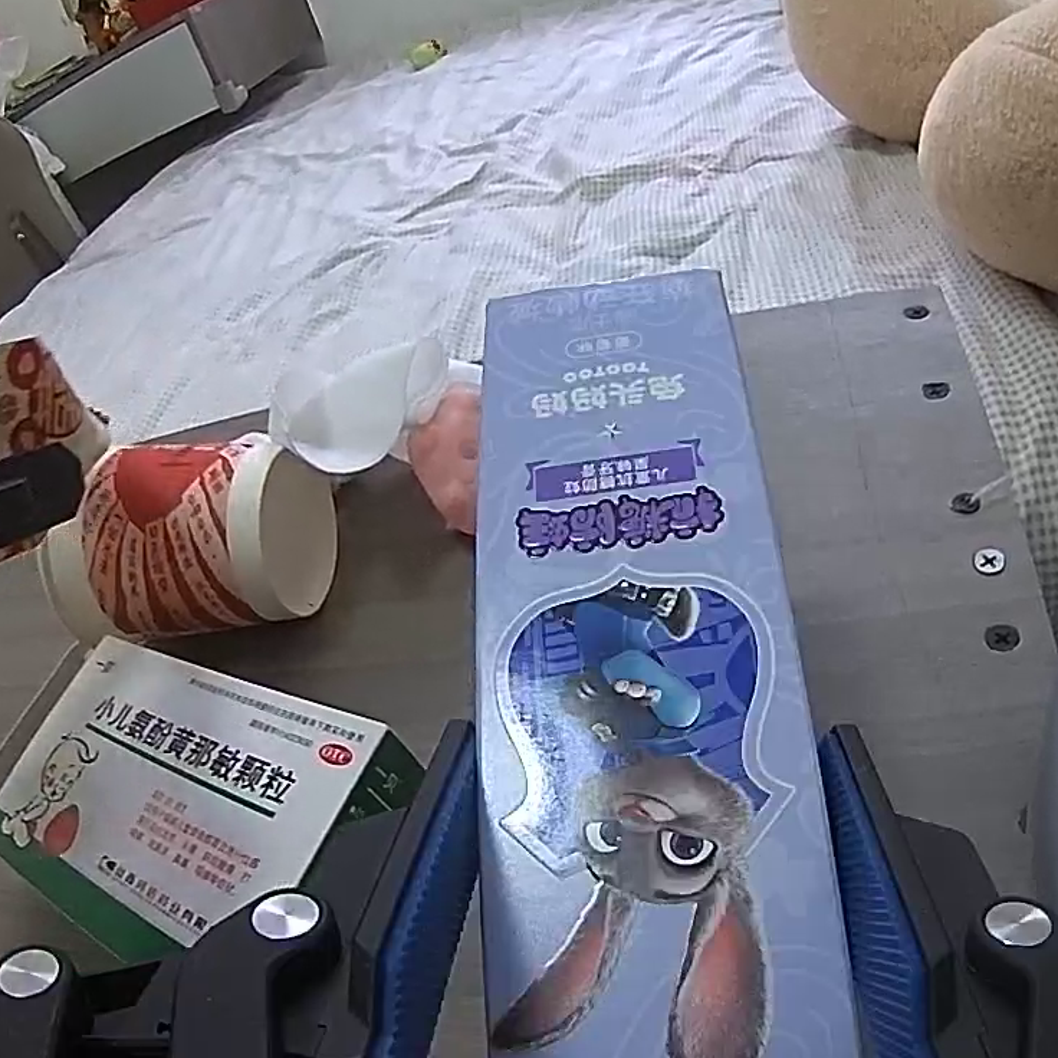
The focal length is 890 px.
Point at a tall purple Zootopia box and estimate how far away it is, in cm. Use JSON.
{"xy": [673, 1044], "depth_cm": 8.8}
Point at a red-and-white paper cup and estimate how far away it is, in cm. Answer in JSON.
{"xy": [186, 538], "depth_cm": 22.7}
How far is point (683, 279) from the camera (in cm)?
15.2
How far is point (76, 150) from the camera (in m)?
1.316
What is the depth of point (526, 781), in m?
0.108
